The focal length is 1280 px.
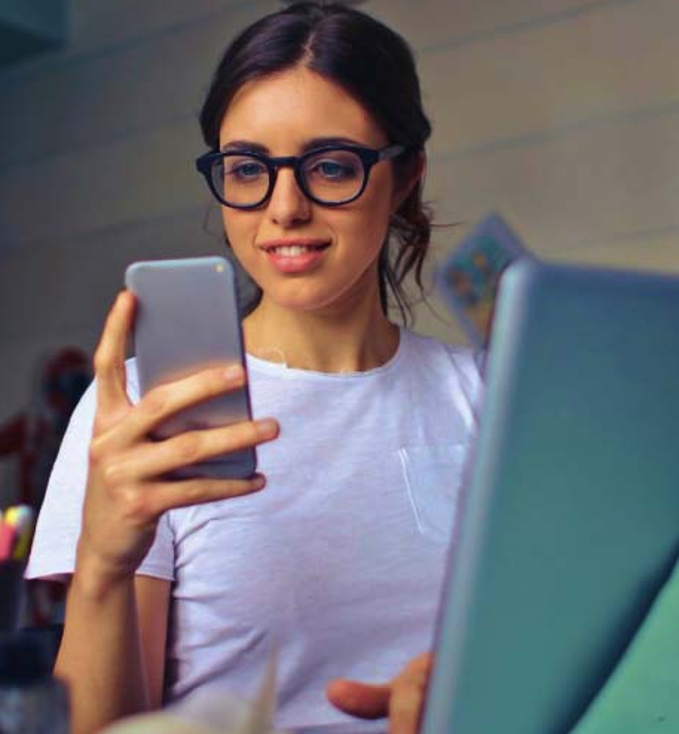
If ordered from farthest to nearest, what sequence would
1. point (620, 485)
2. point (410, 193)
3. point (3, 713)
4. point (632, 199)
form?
1. point (632, 199)
2. point (410, 193)
3. point (620, 485)
4. point (3, 713)

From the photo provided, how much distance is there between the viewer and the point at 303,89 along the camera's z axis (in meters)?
1.39

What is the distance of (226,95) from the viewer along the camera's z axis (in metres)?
1.45

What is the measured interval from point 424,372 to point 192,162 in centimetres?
225

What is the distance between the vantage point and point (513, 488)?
65cm

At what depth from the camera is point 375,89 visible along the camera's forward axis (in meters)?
1.43

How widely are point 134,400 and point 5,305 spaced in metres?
2.83

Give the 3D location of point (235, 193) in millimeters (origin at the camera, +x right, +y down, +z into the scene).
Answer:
(-111, -186, 1363)

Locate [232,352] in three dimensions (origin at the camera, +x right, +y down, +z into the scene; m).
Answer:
(-0.08, -0.01, 0.95)

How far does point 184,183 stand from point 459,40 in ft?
3.00

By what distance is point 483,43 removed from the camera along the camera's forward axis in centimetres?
313

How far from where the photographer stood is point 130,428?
94 centimetres

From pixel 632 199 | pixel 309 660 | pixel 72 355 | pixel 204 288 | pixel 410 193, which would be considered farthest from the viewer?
pixel 72 355

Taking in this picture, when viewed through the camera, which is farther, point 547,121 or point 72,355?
point 72,355

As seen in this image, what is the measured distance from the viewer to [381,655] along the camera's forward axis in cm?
128

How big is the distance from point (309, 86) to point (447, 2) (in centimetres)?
192

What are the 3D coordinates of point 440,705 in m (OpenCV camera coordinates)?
(0.05, 0.17, 0.64)

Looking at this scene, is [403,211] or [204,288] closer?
[204,288]

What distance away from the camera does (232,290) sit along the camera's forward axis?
35.7 inches

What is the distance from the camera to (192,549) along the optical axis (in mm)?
1304

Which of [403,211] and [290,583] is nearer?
[290,583]

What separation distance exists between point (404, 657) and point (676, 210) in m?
1.81

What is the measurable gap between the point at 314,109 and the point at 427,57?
6.28 ft
